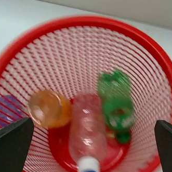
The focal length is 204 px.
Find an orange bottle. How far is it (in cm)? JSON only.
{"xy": [50, 108], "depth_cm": 33.7}
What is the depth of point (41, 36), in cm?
29.9
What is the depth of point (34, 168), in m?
0.29
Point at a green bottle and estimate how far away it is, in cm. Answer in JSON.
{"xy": [116, 102], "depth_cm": 36.6}
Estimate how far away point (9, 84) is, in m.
0.29
